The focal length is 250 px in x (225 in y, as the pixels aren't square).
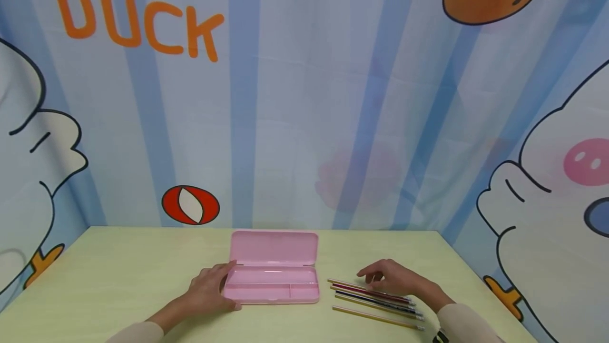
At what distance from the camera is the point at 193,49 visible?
454 mm

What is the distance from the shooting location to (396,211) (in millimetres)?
743

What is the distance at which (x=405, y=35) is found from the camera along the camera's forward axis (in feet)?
1.60

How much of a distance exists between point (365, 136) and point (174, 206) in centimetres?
52.0

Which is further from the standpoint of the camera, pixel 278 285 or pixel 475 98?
pixel 475 98

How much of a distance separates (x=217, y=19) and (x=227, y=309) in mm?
589

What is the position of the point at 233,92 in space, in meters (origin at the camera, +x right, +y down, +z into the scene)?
(-0.148, -0.178, 0.503)

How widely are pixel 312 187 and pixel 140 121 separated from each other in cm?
42.0

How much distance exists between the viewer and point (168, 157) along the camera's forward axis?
1.841 ft

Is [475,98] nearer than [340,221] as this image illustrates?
Yes

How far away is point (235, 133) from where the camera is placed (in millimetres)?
547

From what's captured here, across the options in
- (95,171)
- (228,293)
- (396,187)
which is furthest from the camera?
(396,187)

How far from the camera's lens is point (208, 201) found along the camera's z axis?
2.073 ft

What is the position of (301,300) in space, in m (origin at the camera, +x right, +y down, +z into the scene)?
(-0.008, 0.294, 0.508)

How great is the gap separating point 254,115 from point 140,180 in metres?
0.33

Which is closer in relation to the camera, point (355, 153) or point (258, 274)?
point (258, 274)

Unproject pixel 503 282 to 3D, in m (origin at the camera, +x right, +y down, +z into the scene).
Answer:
(0.463, 0.284, 0.573)

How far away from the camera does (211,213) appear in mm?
652

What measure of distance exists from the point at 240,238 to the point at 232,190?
137 millimetres

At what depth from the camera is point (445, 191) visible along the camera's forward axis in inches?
28.14

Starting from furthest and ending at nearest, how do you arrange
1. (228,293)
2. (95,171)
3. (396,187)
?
(396,187), (95,171), (228,293)

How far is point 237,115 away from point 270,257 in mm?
364

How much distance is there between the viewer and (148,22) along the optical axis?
42.6 centimetres
